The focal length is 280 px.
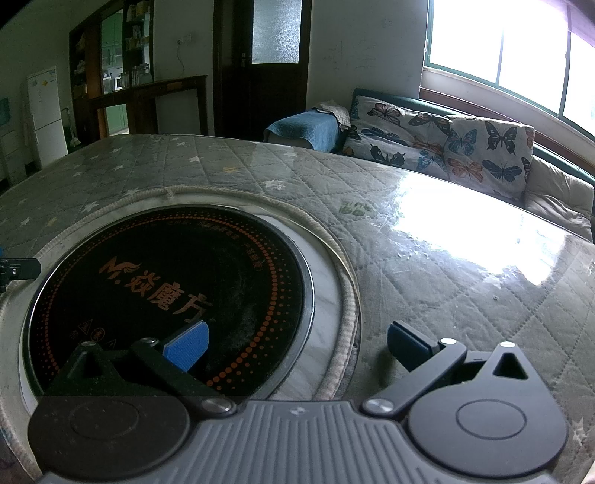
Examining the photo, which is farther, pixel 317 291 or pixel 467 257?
pixel 467 257

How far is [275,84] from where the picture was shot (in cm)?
201.4

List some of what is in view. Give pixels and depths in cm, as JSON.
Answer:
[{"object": "round black cooktop", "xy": [167, 283], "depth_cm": 18.9}]

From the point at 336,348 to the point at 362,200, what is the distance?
0.19 meters

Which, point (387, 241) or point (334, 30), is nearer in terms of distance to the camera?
point (387, 241)

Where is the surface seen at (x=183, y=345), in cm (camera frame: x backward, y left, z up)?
(-10.2, 4.7, -3.6)

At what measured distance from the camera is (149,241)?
22.7 centimetres

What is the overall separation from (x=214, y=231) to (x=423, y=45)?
75.22 inches

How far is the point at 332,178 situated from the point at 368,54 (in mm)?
1721

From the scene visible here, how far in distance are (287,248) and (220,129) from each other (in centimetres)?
238.9

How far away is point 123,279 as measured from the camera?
188 mm

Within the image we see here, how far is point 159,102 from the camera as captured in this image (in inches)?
87.46

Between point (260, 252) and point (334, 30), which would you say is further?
point (334, 30)

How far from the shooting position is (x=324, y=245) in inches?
9.21

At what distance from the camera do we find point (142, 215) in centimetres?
26.1

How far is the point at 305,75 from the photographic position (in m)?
1.68

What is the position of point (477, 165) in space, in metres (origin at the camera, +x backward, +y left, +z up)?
(-1.267, -1.019, 0.520)

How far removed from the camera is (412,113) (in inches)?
53.53
